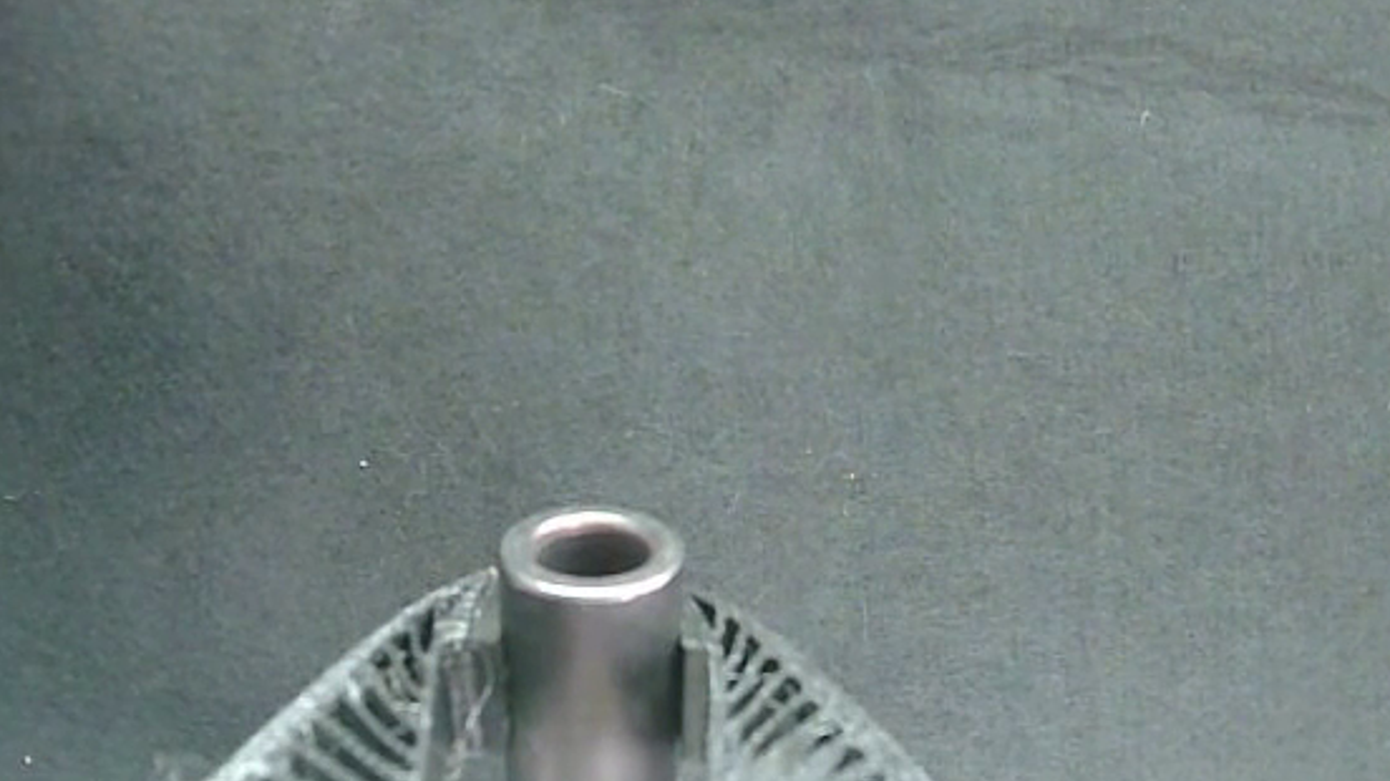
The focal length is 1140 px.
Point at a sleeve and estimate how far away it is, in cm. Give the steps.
Position in the image: (590, 731)
Edge pixels: (503, 698), (682, 692)
Size in the image = √((682 − 503)² + (698 − 692)²) = 179 px
Actual size ≈ 1.9 cm
Depth = focal length × actual size ÷ size in the image = 1140 × 1.9 ÷ 179 = 12.1 cm
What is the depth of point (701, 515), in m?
0.25
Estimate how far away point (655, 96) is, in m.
0.26
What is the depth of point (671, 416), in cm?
25.2
